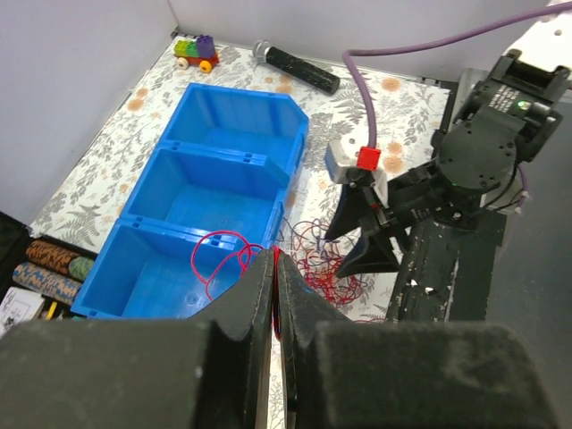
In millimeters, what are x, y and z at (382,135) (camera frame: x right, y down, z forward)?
(212, -168, 714)

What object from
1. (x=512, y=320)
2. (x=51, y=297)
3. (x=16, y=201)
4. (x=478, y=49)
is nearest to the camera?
(x=512, y=320)

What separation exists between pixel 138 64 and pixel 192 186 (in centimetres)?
40.5

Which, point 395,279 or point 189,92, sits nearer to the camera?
point 395,279

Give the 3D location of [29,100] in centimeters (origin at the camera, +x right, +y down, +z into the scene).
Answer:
(-47.0, -22.0, 65.0)

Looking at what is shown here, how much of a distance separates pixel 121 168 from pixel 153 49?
0.367 metres

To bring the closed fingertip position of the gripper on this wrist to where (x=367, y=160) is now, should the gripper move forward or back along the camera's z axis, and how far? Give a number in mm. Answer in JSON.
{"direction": "forward", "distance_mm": 160}

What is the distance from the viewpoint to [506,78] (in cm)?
33.9

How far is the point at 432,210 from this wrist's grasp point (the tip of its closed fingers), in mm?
268

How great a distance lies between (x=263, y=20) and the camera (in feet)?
2.765

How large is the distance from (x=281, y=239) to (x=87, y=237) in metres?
0.380

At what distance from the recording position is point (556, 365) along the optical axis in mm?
498

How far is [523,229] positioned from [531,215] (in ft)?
0.105

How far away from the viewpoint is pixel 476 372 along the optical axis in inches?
1.22

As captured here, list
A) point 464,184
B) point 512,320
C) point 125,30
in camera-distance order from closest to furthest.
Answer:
point 464,184, point 512,320, point 125,30

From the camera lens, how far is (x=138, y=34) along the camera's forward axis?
84.6 centimetres

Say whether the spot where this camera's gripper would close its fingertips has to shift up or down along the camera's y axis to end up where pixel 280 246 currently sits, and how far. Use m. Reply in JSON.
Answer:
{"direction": "down", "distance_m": 0.033}

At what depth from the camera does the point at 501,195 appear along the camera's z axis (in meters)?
0.565

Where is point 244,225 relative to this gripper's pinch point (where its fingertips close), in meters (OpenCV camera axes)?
(-0.063, -0.003, 0.502)

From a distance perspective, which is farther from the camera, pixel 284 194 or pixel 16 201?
pixel 16 201

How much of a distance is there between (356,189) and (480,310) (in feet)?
1.042

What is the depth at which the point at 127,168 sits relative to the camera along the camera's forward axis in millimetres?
745

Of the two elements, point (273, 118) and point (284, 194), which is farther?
point (273, 118)

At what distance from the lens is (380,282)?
22.79 inches

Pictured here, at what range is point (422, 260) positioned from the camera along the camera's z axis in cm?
59.2

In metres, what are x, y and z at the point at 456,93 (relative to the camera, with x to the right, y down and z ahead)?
(0.383, -0.269, 0.751)

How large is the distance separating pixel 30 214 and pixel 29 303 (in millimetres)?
209
